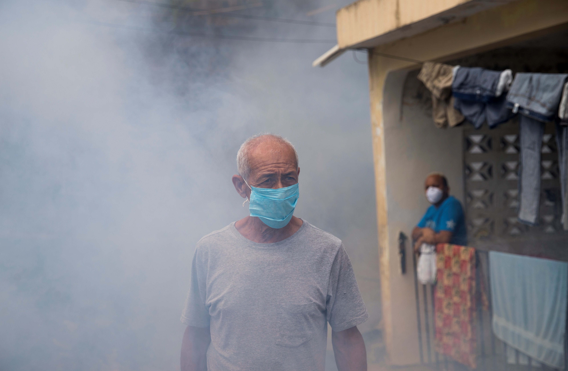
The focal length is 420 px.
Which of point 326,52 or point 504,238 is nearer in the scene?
point 504,238

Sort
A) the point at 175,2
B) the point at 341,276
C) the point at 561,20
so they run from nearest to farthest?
the point at 341,276, the point at 561,20, the point at 175,2

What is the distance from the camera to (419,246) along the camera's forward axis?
4605 mm

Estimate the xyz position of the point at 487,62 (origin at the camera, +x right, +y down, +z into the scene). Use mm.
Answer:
(2483, -1502, 5158)

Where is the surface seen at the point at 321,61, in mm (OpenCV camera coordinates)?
(468, -1546, 5256)

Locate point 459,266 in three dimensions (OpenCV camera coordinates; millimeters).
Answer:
(1751, 812, 4212)

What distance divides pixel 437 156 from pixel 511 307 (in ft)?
6.25

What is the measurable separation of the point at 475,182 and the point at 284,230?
14.7 feet

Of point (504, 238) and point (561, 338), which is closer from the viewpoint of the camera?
point (561, 338)

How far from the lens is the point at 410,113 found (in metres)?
4.96

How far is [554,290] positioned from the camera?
137 inches

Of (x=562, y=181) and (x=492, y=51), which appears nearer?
(x=562, y=181)

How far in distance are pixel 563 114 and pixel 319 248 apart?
7.56 ft

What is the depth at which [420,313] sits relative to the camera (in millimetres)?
4906

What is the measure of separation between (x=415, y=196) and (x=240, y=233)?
379cm

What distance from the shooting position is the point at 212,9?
26.8 feet

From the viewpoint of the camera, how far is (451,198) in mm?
4411

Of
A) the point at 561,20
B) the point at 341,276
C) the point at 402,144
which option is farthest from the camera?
the point at 402,144

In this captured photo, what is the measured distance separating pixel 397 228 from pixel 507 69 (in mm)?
2163

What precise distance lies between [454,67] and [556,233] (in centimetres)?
360

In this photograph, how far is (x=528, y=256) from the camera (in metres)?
3.93

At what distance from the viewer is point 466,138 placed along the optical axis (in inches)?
210

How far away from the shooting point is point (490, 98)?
10.9 feet
